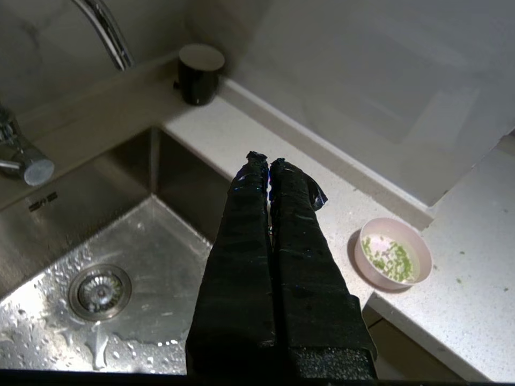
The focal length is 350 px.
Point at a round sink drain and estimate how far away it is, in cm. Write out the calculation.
Pixel: (101, 284)
Edge pixels: (69, 292), (130, 292)
Span in pixels = 130 − 69 = 61 px
True span ≈ 11.6 cm
Distance from the camera = focal length × true span / span in pixels = 350 × 11.6 / 61 = 66.6 cm
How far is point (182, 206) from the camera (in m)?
0.800
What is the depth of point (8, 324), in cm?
61.5
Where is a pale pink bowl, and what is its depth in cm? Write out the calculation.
Pixel: (387, 227)
Edge pixels: (374, 219), (407, 287)
Span in pixels = √((407 − 374)² + (287 − 219)²) = 76 px
True span ≈ 11.9 cm
Distance from the camera = focal length × true span / span in pixels = 350 × 11.9 / 76 = 54.8 cm
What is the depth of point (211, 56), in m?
0.694
